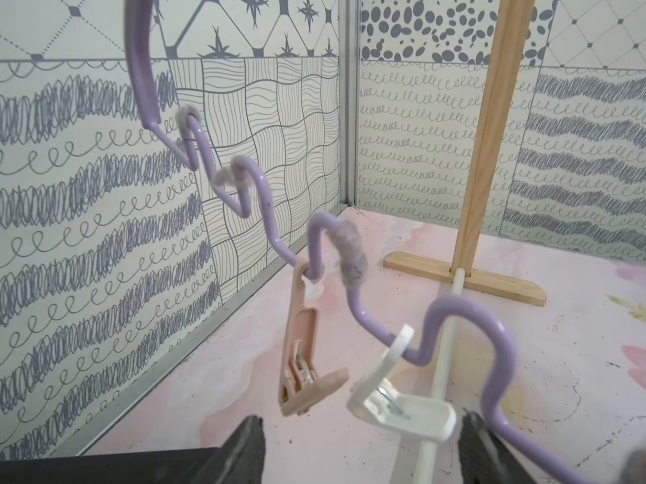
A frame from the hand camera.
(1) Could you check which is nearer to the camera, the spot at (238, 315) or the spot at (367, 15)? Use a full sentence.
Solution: Comparing the spot at (238, 315) and the spot at (367, 15), the smaller distance from the camera belongs to the spot at (238, 315).
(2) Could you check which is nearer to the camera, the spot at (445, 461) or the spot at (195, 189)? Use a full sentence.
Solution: Comparing the spot at (445, 461) and the spot at (195, 189), the smaller distance from the camera belongs to the spot at (445, 461).
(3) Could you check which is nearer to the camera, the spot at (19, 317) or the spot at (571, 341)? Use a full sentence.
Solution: Comparing the spot at (19, 317) and the spot at (571, 341), the smaller distance from the camera belongs to the spot at (19, 317).
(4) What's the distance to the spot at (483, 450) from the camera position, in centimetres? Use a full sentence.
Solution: The spot at (483, 450) lies at roughly 7.2 cm from the camera.
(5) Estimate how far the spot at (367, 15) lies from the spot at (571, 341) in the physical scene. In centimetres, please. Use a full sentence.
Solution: The estimated distance from the spot at (367, 15) to the spot at (571, 341) is 59.0 cm.
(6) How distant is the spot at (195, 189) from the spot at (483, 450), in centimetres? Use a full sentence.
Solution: A string stretched from the spot at (483, 450) to the spot at (195, 189) would measure 36.6 cm.
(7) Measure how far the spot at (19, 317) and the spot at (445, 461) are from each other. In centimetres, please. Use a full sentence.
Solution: Taking depth into account, the spot at (19, 317) and the spot at (445, 461) are 33.8 cm apart.
